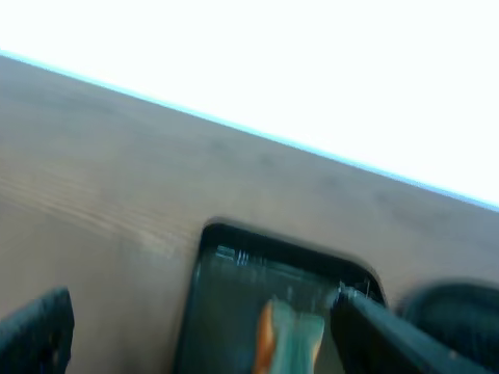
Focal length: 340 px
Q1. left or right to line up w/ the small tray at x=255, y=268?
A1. Right.

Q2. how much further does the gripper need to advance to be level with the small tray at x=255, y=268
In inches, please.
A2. 8.5 in.

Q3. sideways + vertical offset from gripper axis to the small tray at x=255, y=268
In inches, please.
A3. Right 2.2 in / down 6.5 in.

